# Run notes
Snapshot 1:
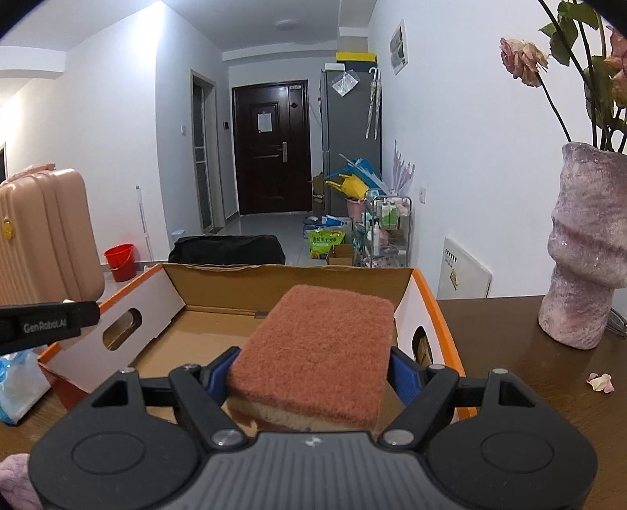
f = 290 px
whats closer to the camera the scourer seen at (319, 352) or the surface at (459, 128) The scourer seen at (319, 352).
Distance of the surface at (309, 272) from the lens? The camera is 32.9 centimetres from the surface at (309, 272).
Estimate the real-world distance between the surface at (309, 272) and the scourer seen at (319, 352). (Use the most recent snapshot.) Somewhere around 21.0 centimetres.
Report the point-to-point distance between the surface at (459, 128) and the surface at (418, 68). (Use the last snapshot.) roughly 64.6 centimetres
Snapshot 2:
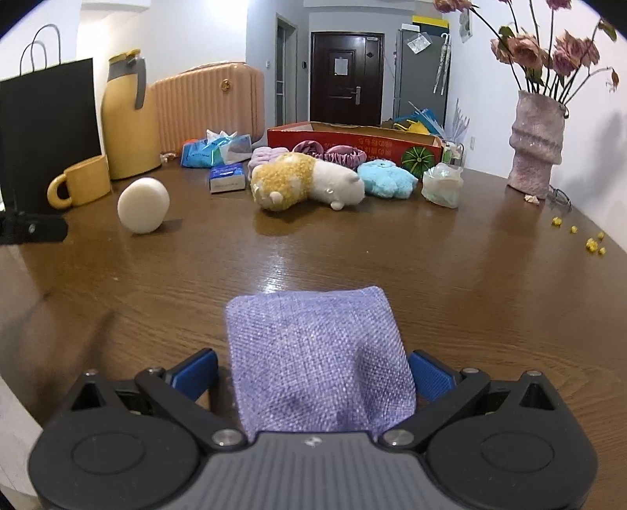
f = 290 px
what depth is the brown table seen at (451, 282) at Roughly 22.5 centimetres from the viewpoint.
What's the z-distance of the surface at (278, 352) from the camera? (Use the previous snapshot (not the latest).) Approximately 12.3 centimetres.
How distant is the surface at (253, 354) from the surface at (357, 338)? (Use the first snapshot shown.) About 4.7 centimetres, straight-line.
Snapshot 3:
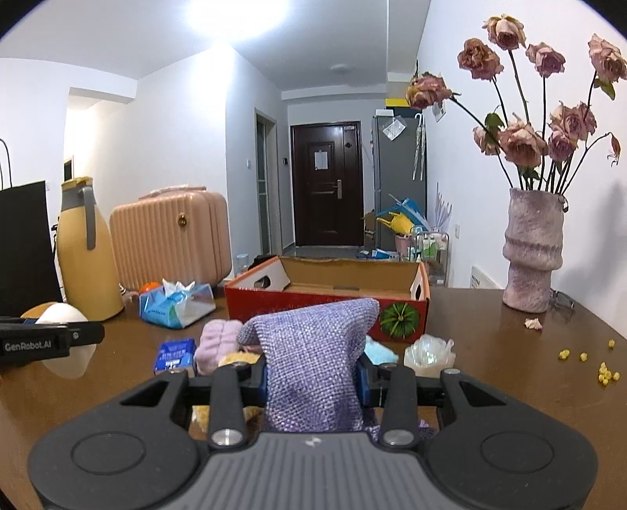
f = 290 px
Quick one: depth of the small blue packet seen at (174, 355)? Roughly 34.7 centimetres.
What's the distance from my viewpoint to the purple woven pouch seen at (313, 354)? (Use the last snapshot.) I'd estimate 10.8 centimetres.
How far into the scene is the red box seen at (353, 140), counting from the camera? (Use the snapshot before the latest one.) Roughly 46.1 centimetres.
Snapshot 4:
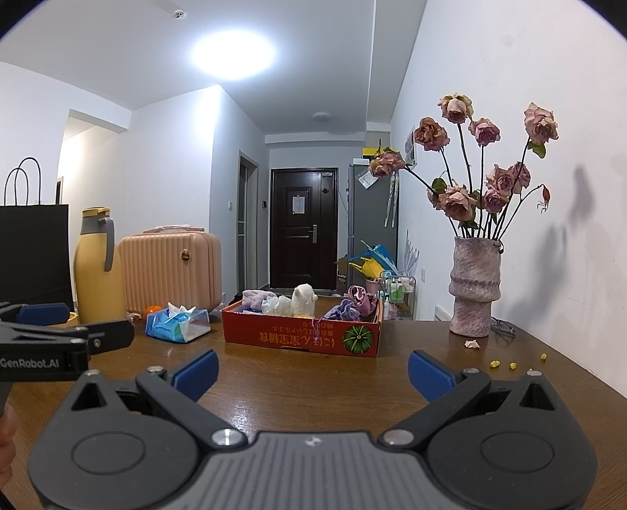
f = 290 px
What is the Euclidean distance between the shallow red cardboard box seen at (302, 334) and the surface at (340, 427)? Just about 25.0 centimetres.
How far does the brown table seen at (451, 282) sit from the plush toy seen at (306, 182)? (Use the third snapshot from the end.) Straight line: 19.8 centimetres.
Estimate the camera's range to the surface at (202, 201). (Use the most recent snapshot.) Roughly 282.2 centimetres from the viewpoint.
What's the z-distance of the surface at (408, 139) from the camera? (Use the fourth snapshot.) Close to 226.0 centimetres.
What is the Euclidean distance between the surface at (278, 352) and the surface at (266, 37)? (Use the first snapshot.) Just about 435.0 centimetres.
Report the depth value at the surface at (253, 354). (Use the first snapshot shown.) 12.2 centimetres or so.
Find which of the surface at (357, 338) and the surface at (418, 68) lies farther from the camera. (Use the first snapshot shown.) The surface at (418, 68) is more distant.
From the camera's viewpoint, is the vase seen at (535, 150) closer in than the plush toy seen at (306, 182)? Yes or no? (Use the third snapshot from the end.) no
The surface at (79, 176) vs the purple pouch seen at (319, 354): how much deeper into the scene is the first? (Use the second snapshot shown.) Depth difference is 27.8 centimetres.
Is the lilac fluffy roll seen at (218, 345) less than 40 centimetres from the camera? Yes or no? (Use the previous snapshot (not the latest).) yes
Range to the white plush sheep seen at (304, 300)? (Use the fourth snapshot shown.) About 60.8 centimetres from the camera.
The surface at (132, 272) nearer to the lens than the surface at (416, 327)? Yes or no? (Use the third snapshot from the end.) no
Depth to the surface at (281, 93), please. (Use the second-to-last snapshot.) About 399.1 centimetres from the camera.
